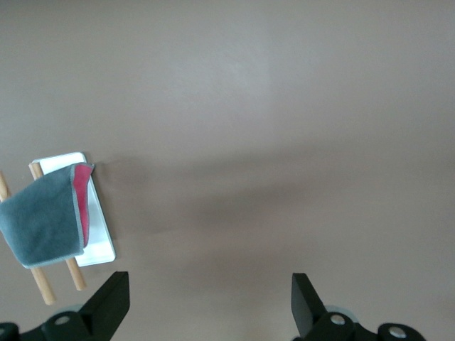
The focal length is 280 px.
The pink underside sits 0.415 meters from the gripper's fingertips.
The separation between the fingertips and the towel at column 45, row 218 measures 0.396 meters.
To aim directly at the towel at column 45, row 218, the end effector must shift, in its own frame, down.
